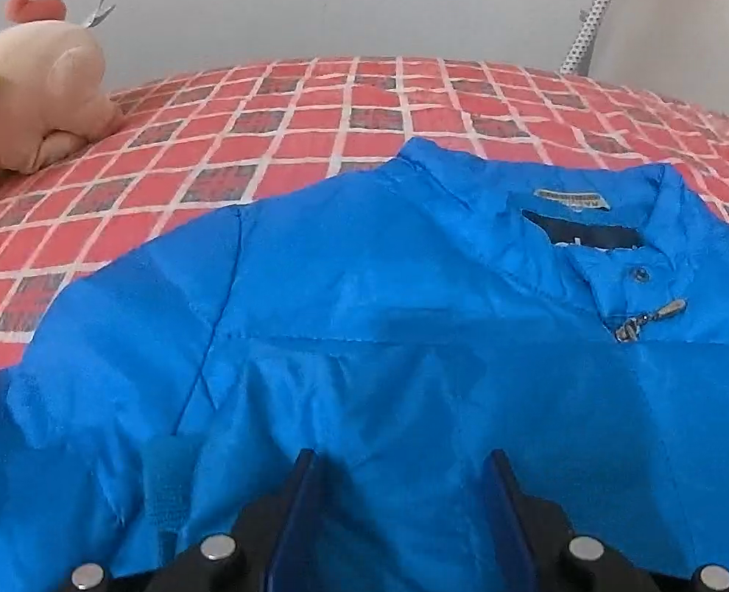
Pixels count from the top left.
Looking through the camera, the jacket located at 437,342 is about 150 millimetres away.
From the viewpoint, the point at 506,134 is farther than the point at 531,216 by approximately 104 millimetres.
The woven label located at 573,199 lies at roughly 235 millimetres from the camera.
